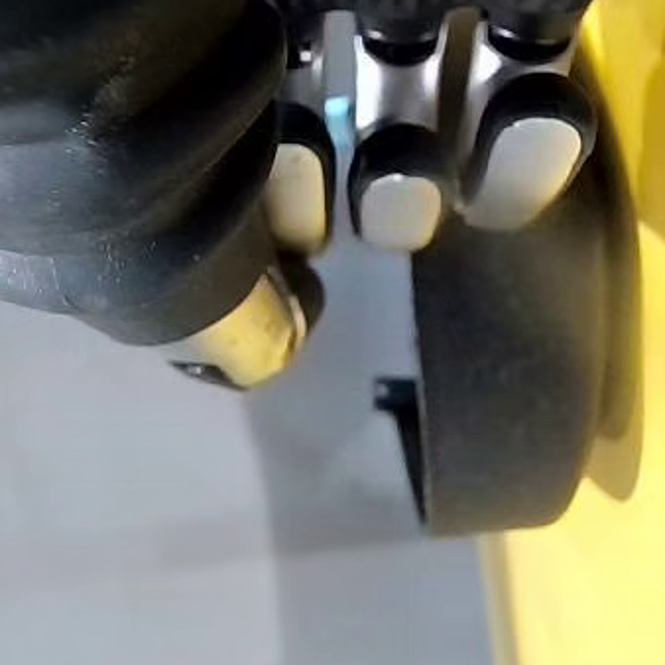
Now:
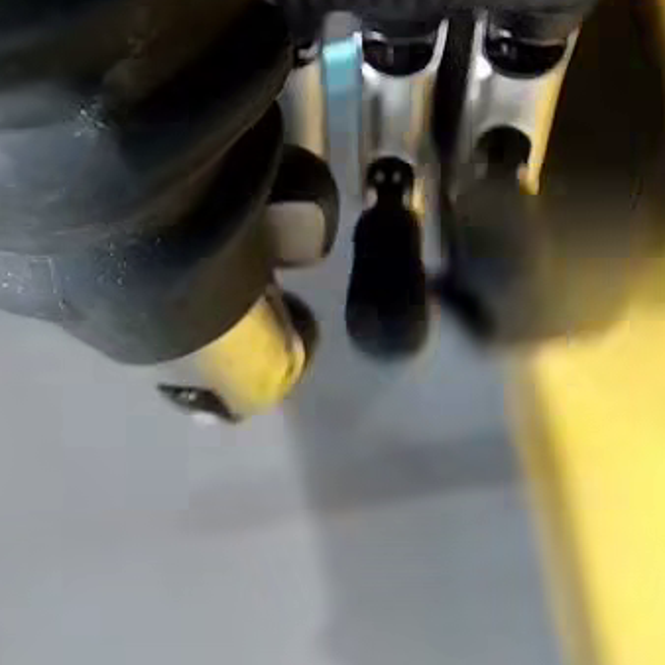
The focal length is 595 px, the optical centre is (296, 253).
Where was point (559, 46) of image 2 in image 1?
on the gripper
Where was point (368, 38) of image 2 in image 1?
on the gripper
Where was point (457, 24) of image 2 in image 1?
on the gripper
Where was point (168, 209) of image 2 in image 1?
on the gripper
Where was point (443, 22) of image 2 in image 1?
on the gripper
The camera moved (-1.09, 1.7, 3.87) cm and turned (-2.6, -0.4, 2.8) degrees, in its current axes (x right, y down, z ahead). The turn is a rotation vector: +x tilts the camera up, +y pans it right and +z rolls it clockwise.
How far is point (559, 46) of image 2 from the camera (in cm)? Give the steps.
In image 1: it moves with the camera, so can't triangulate
Estimated depth ≈ 11.0 cm
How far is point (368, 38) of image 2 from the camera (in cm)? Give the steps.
In image 1: it moves with the camera, so can't triangulate
Estimated depth ≈ 11.6 cm
